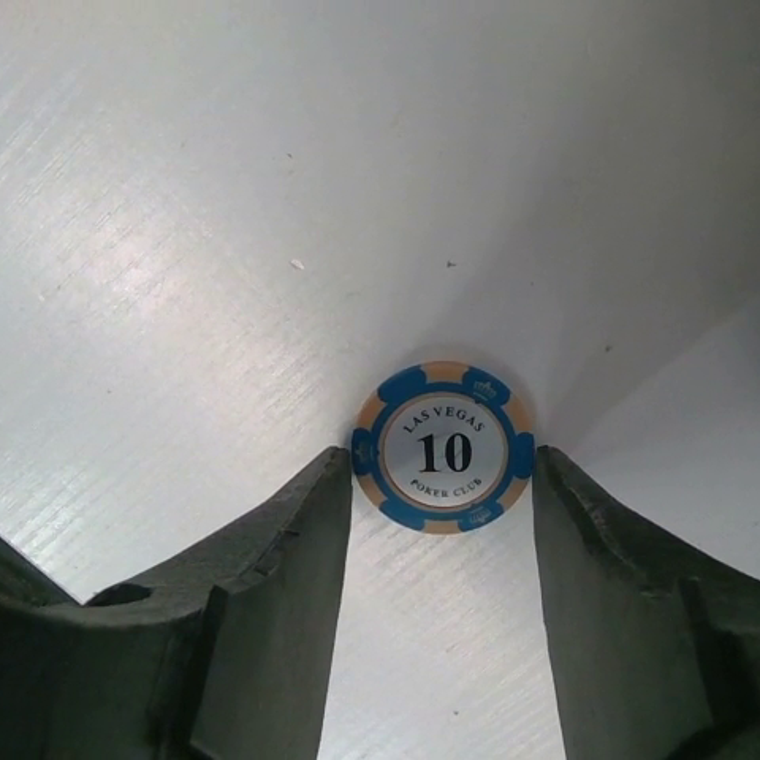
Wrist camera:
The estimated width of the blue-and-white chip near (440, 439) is 4 centimeters.
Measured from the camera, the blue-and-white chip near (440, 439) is 15 centimeters away.
